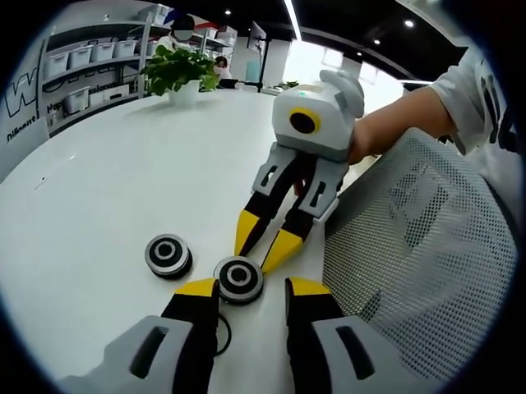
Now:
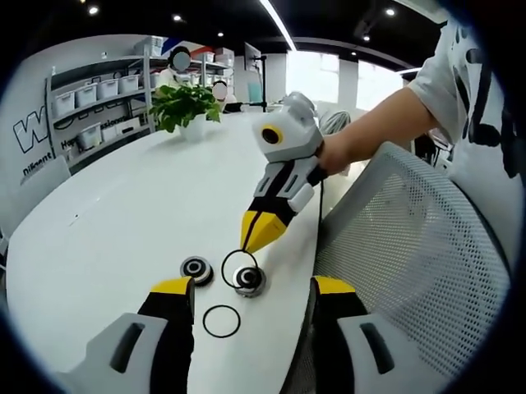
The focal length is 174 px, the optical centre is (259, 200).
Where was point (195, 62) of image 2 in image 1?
[196, 36]
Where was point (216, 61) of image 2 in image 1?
[218, 38]
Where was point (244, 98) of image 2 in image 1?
[240, 76]
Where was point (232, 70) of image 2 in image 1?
[232, 49]
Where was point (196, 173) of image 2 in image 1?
[181, 137]
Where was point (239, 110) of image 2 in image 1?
[233, 87]
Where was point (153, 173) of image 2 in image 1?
[132, 134]
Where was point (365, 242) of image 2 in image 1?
[383, 236]
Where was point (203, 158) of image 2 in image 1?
[190, 124]
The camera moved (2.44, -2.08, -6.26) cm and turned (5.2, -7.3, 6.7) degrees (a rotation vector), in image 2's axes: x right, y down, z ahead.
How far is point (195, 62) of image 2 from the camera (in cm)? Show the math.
Match in image 1: (196, 36)
Lens distortion: too large to triangulate
Depth ≈ 245.4 cm
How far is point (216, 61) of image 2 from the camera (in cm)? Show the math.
Match in image 1: (218, 38)
Lens distortion: too large to triangulate
Depth ≈ 313.6 cm
